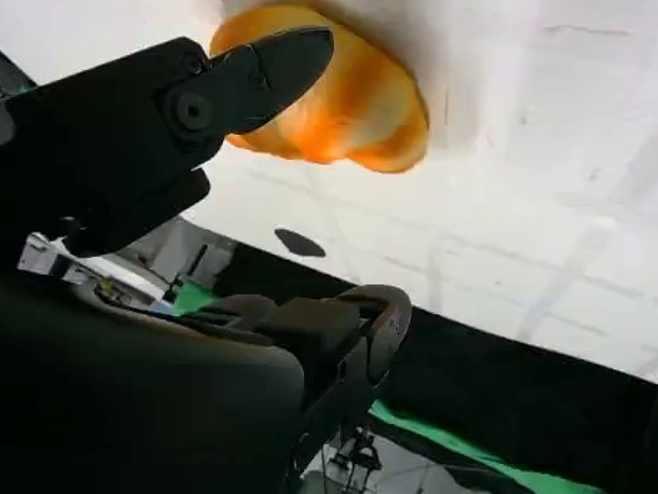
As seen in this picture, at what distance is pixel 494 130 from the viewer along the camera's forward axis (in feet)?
0.680

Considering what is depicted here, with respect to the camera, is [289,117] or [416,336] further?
[416,336]

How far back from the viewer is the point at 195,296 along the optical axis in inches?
31.57

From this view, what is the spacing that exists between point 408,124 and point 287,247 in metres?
0.314

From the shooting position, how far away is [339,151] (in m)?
0.194

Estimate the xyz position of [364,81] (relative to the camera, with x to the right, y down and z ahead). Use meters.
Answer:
(0.013, -0.060, 0.179)

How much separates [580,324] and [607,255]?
0.401 feet

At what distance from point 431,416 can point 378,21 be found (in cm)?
64.8

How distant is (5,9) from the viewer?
306mm

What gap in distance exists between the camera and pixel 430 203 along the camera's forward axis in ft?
0.946

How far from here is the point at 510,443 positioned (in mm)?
708

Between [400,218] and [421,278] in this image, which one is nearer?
[400,218]

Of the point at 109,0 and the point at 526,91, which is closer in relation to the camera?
the point at 526,91

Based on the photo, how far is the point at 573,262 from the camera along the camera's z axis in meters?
0.280

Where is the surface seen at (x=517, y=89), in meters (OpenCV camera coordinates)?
(0.070, -0.058, 0.182)

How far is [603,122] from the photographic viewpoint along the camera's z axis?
0.179 metres

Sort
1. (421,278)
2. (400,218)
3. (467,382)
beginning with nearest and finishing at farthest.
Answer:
(400,218) → (421,278) → (467,382)

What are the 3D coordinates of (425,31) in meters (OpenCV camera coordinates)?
(0.035, -0.078, 0.177)

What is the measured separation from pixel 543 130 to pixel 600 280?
133 millimetres

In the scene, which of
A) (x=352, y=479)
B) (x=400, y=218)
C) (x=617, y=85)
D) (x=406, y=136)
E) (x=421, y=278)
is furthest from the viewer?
(x=352, y=479)

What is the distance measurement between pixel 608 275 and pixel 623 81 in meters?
0.148

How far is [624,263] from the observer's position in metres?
0.259

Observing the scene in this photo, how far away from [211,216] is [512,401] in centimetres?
50.8
